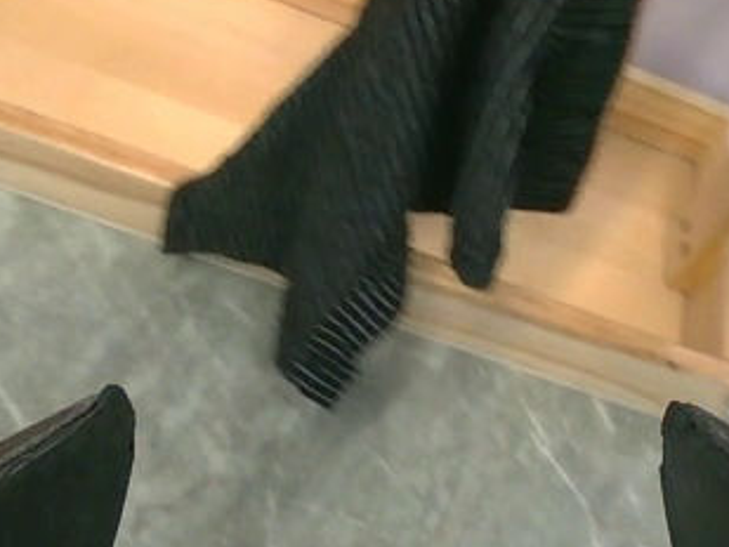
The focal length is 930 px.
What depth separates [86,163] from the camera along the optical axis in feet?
1.577

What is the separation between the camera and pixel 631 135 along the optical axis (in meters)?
0.652

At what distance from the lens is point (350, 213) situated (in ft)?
1.246

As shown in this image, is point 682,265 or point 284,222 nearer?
point 284,222

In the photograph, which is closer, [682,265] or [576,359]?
[576,359]

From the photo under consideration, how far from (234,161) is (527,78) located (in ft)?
0.592

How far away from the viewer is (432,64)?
327 mm

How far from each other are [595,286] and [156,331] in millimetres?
264

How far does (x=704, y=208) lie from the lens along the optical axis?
56.3 centimetres

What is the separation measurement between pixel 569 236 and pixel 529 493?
18.0 centimetres

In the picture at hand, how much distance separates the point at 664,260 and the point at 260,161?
29.1 centimetres

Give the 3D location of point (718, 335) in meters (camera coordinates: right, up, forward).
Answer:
(0.204, -0.036, 0.516)

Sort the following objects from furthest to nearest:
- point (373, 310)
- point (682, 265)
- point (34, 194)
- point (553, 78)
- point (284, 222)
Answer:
point (682, 265) → point (34, 194) → point (284, 222) → point (373, 310) → point (553, 78)

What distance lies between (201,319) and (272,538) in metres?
0.124

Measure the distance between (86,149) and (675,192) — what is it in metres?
0.390

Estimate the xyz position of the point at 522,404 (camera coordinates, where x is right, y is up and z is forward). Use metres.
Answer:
(0.089, -0.073, 0.510)

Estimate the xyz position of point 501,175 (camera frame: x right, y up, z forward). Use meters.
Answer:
(0.050, 0.035, 0.331)

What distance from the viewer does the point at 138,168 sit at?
0.479 metres

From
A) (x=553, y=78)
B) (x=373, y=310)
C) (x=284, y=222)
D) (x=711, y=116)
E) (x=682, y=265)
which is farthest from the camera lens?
(x=711, y=116)

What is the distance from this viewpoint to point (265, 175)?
1.460ft

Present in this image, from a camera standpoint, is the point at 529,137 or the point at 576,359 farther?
the point at 576,359

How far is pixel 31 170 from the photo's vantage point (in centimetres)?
49.5

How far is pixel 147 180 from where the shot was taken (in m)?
0.478
